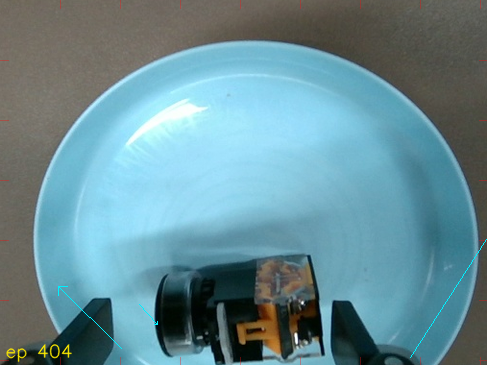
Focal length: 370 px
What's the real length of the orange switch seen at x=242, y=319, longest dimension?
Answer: 2.5in
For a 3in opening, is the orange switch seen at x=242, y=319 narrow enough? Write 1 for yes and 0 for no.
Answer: 1
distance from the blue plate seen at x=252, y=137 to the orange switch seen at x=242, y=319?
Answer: 2.9in
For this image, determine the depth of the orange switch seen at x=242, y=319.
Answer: 5.6in
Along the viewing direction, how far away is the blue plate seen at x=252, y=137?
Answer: 6.2in
